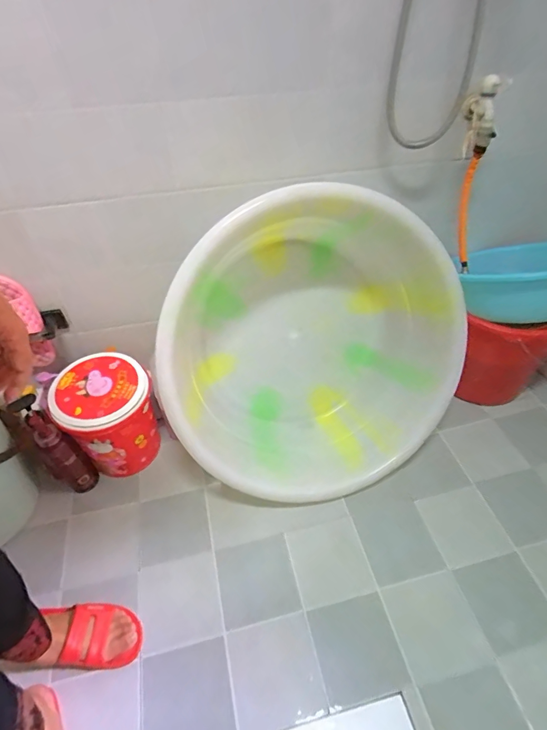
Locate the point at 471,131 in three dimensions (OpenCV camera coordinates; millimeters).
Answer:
(394, -464, 800)

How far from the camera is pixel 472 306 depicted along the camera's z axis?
35.24 inches

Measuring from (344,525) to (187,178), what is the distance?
770mm

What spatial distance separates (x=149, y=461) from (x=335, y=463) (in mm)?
453

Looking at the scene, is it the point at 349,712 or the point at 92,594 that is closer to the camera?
the point at 349,712

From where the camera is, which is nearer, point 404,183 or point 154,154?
point 154,154

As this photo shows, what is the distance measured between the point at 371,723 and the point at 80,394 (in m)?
0.80

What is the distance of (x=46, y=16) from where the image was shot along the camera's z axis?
0.61m

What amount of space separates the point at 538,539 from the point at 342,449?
17.01 inches

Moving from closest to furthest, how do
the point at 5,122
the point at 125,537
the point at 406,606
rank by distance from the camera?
1. the point at 5,122
2. the point at 406,606
3. the point at 125,537

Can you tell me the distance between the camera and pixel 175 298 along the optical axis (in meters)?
0.76

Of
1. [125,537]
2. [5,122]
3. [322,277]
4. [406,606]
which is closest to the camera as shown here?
[5,122]

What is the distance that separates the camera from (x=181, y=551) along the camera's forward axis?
841 millimetres

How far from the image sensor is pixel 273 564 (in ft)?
2.69

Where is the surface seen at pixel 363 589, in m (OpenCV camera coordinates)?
(0.173, 0.432, 0.776)

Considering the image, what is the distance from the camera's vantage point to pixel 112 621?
72.9 cm

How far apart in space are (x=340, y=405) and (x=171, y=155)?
68.4 centimetres

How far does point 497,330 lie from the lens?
839 millimetres

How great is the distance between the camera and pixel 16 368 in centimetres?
41.7

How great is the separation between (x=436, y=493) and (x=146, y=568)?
63.7cm

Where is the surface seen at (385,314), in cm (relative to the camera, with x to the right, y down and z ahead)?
(27.1, -12.3, 97.6)

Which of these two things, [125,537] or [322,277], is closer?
[125,537]

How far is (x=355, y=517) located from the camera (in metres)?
0.87
